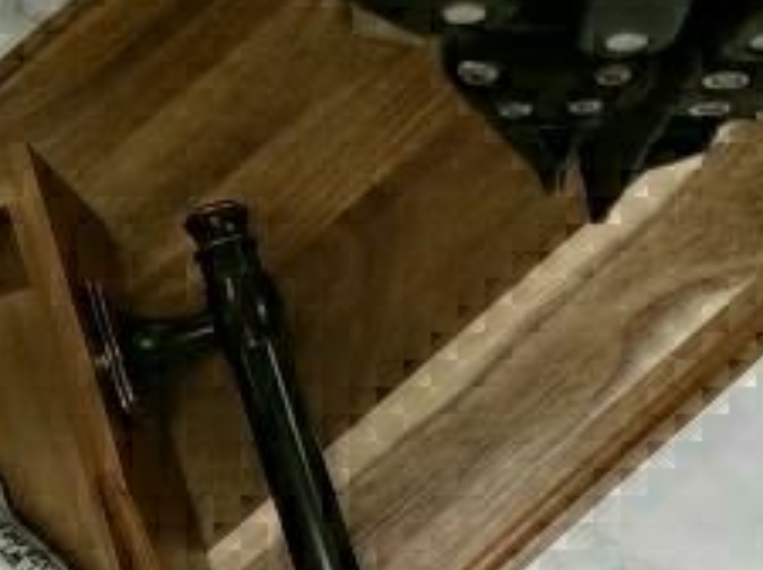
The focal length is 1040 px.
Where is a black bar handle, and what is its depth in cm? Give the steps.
Pixel: (245, 300)
Edges: (279, 509), (334, 493)
Span in pixels = sqrt((334 - 279)^2 + (509 - 493)^2) = 57 px
Physical span ≈ 2.0 cm
Distance = focal length * physical span / span in pixels = 1040 * 2.0 / 57 = 36.5 cm
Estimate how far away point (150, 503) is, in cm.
35.9
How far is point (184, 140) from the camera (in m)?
0.45
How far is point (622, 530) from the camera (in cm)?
43.8
